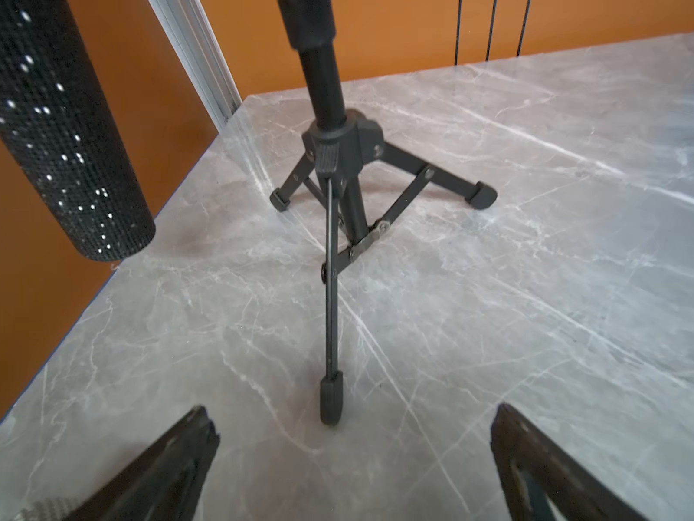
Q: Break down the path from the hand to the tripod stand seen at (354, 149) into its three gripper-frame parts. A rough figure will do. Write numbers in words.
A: Right: zero centimetres, up: seven centimetres, forward: eight centimetres
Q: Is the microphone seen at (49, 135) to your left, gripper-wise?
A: Yes
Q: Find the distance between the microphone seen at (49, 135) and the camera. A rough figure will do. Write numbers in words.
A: Eleven centimetres
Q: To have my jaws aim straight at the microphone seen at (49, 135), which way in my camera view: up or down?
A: Up
